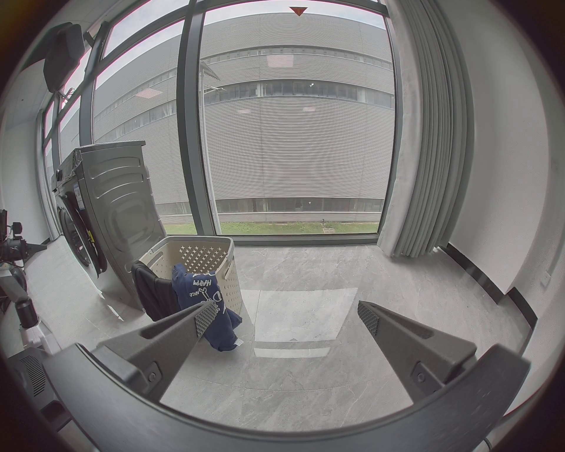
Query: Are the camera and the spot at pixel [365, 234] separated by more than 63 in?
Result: no
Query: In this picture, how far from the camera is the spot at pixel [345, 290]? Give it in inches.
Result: approximately 30.4 in
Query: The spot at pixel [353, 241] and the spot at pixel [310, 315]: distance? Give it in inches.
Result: approximately 29.8 in
